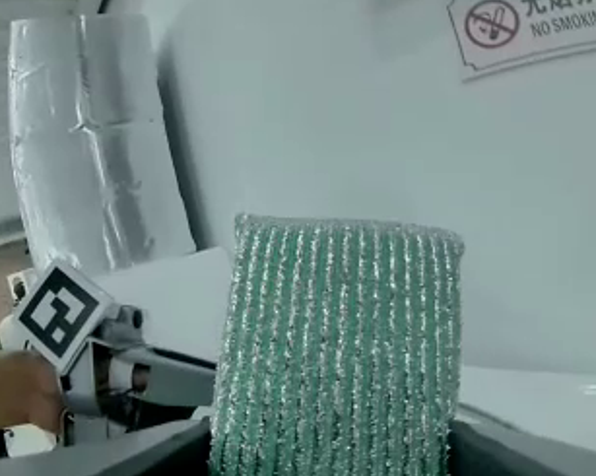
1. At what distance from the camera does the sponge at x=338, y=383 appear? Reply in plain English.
Depth: 74 millimeters.
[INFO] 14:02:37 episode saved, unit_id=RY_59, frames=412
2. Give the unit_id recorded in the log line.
The unit_id is RY_59.
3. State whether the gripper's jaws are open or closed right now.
Open, around an object
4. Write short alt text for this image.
Green and silver ribbed scrubbing pad in a gripper
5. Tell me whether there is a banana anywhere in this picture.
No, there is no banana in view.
